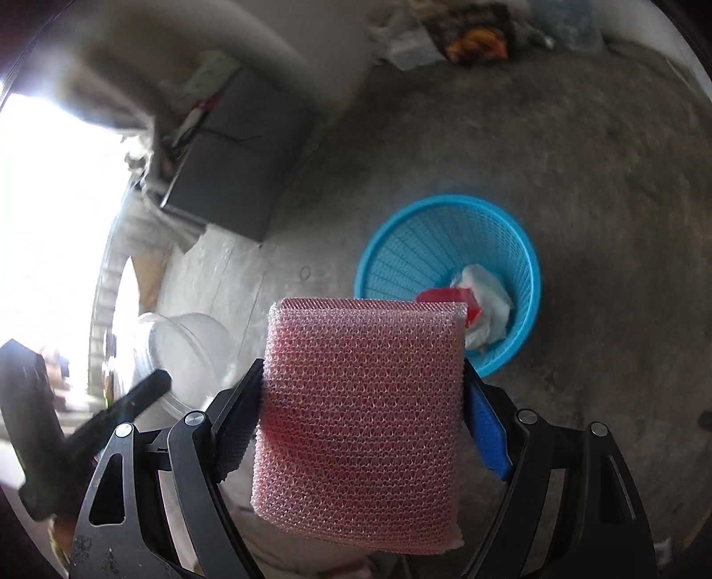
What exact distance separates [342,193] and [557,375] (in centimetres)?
74.6

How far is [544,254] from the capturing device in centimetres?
46.7

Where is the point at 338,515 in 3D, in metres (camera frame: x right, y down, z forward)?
(-0.008, 0.075, 0.071)

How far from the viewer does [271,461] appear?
8.1 cm

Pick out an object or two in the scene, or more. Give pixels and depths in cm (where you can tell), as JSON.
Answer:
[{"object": "blue basket", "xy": [450, 267]}, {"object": "pink scrubbing sponge", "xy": [361, 423], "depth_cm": 8.5}]

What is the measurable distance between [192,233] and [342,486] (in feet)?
3.29

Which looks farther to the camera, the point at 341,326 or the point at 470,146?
the point at 470,146

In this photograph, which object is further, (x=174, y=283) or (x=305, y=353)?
(x=174, y=283)

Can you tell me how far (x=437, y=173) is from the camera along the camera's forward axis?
63.4cm

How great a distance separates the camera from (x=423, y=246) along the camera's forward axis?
0.42 meters

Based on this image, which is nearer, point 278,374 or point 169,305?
point 278,374

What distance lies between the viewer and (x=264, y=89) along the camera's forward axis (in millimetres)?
741

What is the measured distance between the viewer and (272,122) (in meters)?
0.81

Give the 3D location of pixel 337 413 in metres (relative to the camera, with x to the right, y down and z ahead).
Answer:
(-0.008, 0.040, 0.086)

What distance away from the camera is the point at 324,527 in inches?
2.71

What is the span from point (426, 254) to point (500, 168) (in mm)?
347

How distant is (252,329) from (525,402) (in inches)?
33.52

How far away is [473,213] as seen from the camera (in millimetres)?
342
